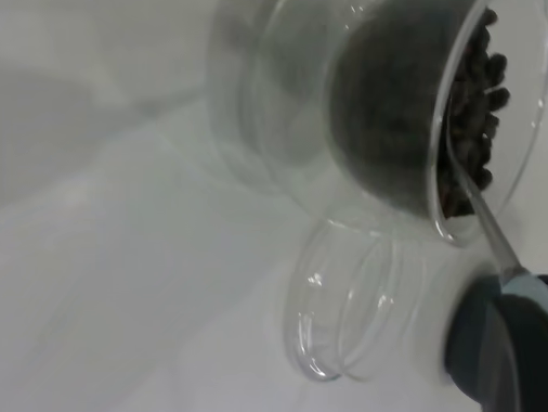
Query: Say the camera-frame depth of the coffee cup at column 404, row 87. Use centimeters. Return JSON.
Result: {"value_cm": 19.1}
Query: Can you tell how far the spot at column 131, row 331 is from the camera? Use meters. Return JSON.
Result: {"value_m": 0.228}
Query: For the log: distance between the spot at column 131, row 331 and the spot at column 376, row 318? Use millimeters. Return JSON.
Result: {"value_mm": 175}
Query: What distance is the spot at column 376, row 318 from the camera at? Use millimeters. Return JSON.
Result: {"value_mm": 367}
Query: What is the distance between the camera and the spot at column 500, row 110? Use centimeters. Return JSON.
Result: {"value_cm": 24.6}
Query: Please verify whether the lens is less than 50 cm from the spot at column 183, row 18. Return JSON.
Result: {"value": true}
